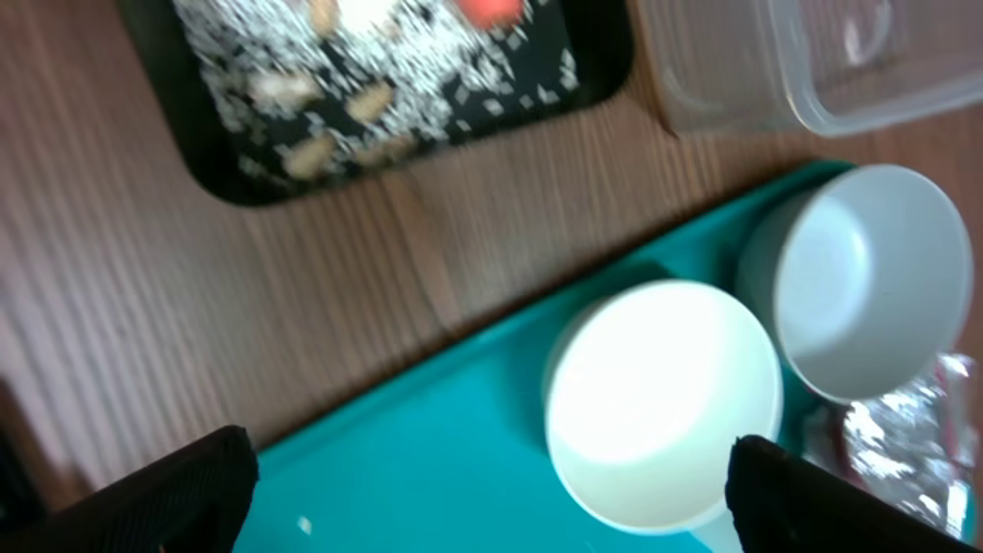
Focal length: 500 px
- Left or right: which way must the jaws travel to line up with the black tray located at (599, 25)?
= right
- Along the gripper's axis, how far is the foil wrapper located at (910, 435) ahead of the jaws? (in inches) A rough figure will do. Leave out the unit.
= 5
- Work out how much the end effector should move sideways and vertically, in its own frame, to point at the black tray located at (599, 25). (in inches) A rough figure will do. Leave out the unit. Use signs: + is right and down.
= [2, -3]
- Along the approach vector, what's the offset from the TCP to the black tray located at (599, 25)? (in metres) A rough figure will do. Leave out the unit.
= 0.18
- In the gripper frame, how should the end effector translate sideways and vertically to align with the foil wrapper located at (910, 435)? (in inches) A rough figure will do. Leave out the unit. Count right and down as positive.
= [9, 5]
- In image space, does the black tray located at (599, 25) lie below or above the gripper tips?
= above
